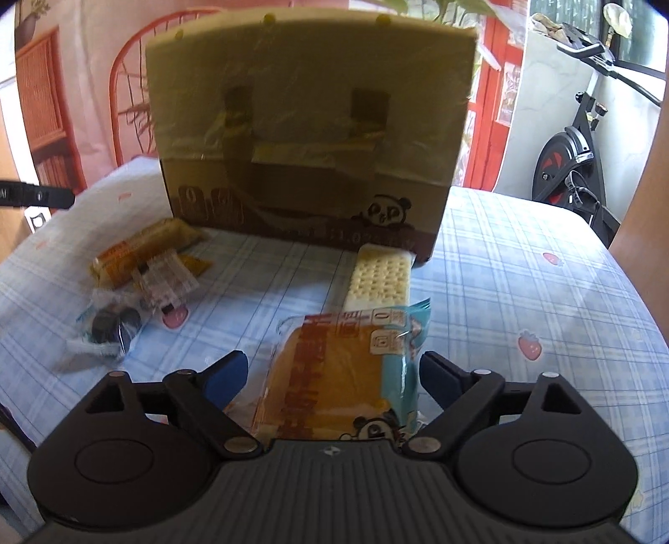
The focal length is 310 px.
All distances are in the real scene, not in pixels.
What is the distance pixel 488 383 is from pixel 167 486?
0.086m

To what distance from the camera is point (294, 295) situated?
10.18 inches

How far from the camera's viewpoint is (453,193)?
1.371ft

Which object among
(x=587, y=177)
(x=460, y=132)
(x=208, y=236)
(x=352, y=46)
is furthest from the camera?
(x=587, y=177)

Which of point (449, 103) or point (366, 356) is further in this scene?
point (449, 103)

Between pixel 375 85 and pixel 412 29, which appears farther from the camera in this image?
pixel 375 85

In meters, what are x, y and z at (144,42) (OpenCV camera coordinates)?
(-0.375, -0.474, 0.398)

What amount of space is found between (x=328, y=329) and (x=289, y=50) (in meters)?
0.202

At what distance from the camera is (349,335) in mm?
163

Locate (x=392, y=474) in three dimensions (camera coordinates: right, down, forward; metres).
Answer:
(0.011, 0.035, 0.048)

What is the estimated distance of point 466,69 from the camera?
16.9 centimetres

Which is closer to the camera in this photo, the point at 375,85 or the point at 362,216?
the point at 375,85

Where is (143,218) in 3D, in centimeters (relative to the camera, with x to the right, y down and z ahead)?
(-24.6, -8.0, 35.1)

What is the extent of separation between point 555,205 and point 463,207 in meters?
1.013

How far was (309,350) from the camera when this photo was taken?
163 mm

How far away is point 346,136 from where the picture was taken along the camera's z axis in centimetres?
22.5

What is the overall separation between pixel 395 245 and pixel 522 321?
0.137 meters

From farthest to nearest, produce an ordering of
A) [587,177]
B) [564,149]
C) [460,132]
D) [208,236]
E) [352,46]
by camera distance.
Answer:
[564,149], [587,177], [208,236], [460,132], [352,46]

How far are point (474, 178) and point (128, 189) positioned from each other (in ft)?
2.323

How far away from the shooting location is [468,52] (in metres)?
0.160

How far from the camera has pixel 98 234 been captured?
1.064 feet

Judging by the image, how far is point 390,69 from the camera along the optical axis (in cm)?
18.3

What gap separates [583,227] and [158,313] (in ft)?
1.936
